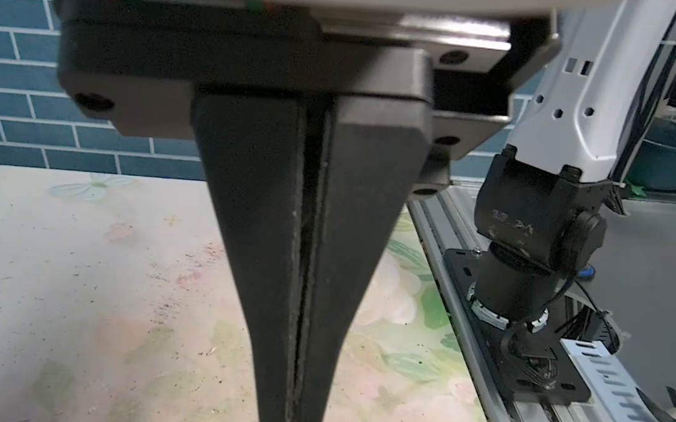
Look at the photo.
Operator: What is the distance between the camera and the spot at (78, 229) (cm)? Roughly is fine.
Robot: 47
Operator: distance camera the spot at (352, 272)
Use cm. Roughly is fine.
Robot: 8
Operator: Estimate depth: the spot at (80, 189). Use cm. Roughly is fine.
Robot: 56
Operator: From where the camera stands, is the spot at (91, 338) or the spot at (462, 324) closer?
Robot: spot at (91, 338)
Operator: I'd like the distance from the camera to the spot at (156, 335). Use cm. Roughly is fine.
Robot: 35
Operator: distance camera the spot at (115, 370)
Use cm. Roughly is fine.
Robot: 31
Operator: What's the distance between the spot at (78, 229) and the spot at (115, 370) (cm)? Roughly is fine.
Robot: 23
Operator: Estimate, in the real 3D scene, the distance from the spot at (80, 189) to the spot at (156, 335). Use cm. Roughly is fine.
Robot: 32
